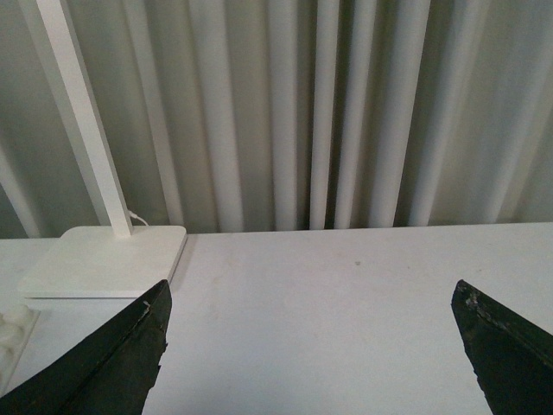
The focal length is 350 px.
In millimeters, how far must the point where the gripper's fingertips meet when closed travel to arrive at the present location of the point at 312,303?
379

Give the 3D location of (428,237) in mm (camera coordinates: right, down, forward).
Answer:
(266, 45, 603)

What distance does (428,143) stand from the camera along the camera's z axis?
1.852 feet

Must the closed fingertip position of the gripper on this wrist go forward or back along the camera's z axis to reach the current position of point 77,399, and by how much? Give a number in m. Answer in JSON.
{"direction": "back", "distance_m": 0.040}

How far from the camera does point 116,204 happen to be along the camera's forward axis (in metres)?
0.524

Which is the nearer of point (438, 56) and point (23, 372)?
point (23, 372)

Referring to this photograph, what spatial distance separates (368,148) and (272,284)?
0.278 m

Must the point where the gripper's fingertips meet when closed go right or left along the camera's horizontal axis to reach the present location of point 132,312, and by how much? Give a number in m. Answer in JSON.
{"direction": "left", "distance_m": 0.043}

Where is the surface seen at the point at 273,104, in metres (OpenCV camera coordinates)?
(-0.005, -0.167, 0.536)

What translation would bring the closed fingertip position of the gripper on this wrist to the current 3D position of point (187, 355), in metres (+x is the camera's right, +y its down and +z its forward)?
(-0.110, 0.143, 0.293)

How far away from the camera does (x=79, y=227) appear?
1.948 feet

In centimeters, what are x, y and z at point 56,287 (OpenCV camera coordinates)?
(-29.9, 10.3, 46.3)

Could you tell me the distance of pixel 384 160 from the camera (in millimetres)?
566

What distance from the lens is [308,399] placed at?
1.138 ft

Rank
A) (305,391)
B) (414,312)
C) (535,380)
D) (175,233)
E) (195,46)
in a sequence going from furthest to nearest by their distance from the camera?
1. (175,233)
2. (195,46)
3. (414,312)
4. (305,391)
5. (535,380)

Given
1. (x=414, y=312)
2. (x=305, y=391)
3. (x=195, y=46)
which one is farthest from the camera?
(x=195, y=46)

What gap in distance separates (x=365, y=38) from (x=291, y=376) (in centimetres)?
43.6

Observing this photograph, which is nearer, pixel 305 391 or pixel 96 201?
pixel 305 391

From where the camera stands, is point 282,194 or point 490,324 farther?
point 282,194

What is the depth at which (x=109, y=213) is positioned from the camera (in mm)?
532

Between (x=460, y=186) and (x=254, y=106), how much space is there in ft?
1.341

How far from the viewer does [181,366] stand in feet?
1.253

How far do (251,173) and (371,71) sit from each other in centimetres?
25.7

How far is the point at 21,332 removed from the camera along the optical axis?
0.412 metres

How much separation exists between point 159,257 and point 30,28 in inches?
14.36

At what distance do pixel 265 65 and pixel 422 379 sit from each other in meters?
0.463

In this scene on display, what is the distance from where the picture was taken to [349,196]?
590 mm
